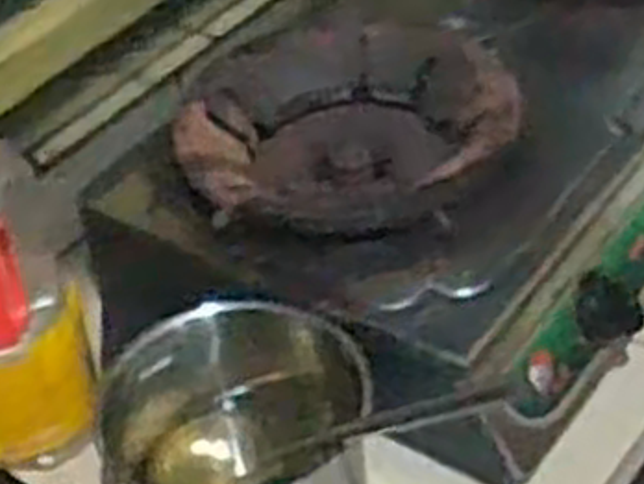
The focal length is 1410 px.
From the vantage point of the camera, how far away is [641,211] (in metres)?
1.035

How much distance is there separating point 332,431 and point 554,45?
0.480 meters

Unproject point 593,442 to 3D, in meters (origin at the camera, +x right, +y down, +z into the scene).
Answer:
(0.192, 0.142, 0.996)

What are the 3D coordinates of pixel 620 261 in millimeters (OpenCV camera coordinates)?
(218, 14, 1020)

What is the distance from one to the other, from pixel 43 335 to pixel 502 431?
318 mm

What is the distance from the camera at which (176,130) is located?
103.8 centimetres

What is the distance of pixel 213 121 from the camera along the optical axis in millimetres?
1078

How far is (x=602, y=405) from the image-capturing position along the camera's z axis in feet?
3.362

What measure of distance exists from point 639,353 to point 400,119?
0.256 meters

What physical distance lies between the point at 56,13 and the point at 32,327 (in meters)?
0.342

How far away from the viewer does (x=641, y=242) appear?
1.038m

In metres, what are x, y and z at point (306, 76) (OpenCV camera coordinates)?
(-0.012, -0.129, 1.097)

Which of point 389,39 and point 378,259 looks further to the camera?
point 389,39

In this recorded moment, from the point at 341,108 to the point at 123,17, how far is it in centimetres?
25.0

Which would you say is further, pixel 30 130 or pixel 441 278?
pixel 30 130

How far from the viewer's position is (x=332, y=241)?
3.310 feet

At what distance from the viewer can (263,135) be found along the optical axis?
3.576ft

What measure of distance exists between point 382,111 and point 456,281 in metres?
0.191

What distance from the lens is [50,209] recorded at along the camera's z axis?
104.3 centimetres

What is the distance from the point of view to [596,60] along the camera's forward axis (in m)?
1.243
